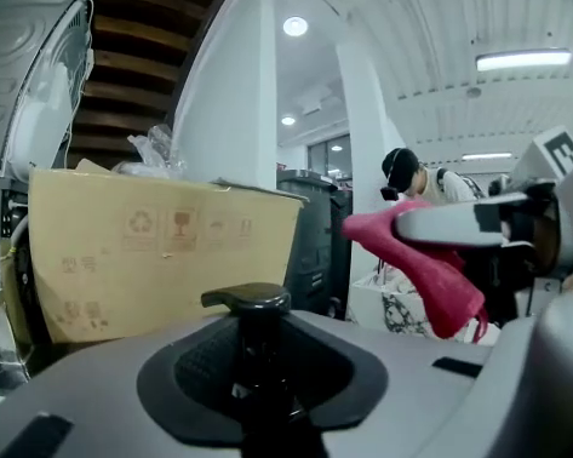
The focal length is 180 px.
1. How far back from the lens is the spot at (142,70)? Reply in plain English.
The distance from the camera to the spot at (142,70) is 85.9 cm.
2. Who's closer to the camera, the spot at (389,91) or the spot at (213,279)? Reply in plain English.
In the comparison between the spot at (389,91) and the spot at (213,279), the closer to the camera is the spot at (213,279).
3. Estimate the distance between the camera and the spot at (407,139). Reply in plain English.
Looking through the camera, the spot at (407,139) is about 334.3 cm away.
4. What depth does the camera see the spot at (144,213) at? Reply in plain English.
In this image, the depth of the spot at (144,213) is roughly 21.1 cm.
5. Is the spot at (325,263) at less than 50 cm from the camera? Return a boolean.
false
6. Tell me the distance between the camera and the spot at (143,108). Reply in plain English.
In camera coordinates, the spot at (143,108) has a depth of 116.2 cm.
